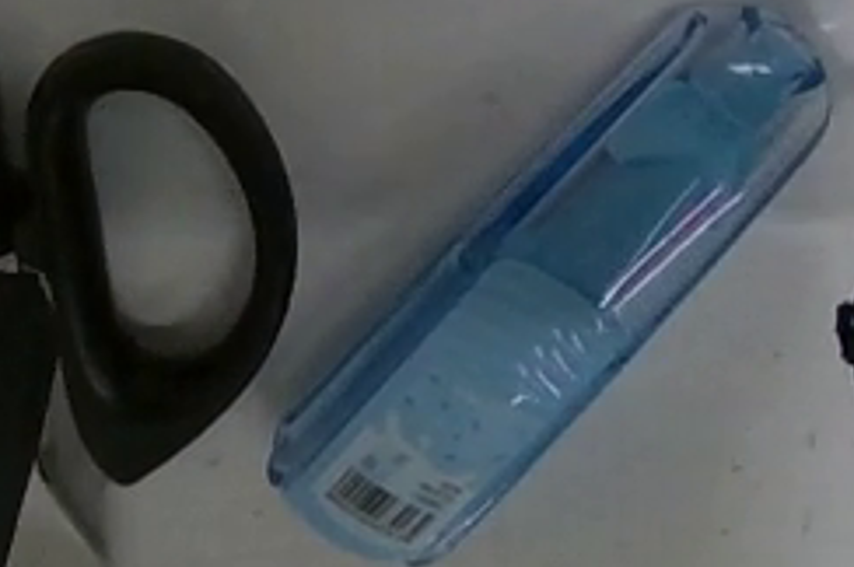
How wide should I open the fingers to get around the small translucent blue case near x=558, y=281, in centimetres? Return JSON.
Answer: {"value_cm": 2}
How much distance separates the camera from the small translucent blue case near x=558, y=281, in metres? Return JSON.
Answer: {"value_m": 0.15}
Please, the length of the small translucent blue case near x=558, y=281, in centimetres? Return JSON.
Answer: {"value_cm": 8}
